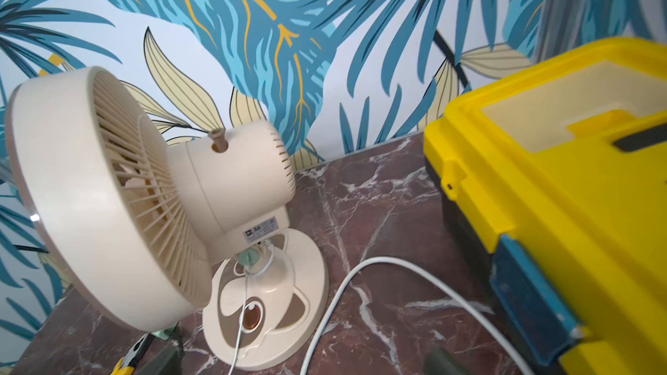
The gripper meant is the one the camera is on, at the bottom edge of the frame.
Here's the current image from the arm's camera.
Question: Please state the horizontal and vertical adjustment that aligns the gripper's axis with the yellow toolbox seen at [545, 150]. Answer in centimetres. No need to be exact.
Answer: 17 cm to the right and 5 cm up.

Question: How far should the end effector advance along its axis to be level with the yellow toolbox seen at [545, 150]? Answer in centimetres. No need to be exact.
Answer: 11 cm.

